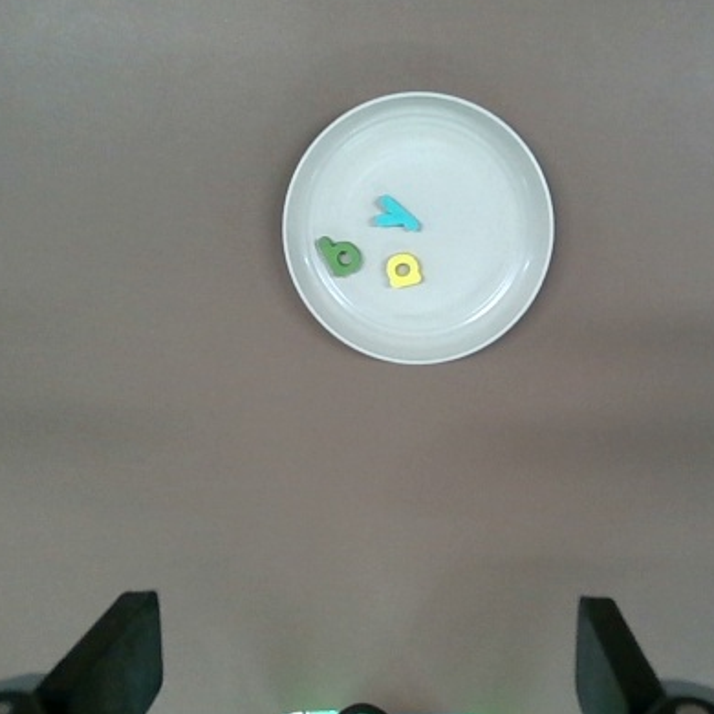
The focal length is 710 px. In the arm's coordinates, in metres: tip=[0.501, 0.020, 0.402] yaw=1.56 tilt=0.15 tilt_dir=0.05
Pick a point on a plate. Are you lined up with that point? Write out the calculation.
Plate: pixel (420, 227)
Spot straight below the gripper: (397, 294)
Offset right in the image ≈ 0.019 m
Offset up in the image ≈ 0.051 m
Image right, in the arm's axes = (cos(yaw), sin(yaw)) = (cos(1.56), sin(1.56)) = (0.011, 1.000)
Image up, in the arm's axes = (-sin(yaw), cos(yaw)) = (-1.000, 0.011)
Move = offset right · image right + offset up · image up = 0.019 · (0.011, 1.000) + 0.051 · (-1.000, 0.011) = (-0.051, 0.020) m
Target = tip + move = (0.501, 0.020) + (-0.051, 0.020) = (0.450, 0.040) m
Length of the move = √((-0.051)² + 0.020²) = 0.055 m
Lined up (within 0.02 m)? 0.055 ≥ 0.02, so no
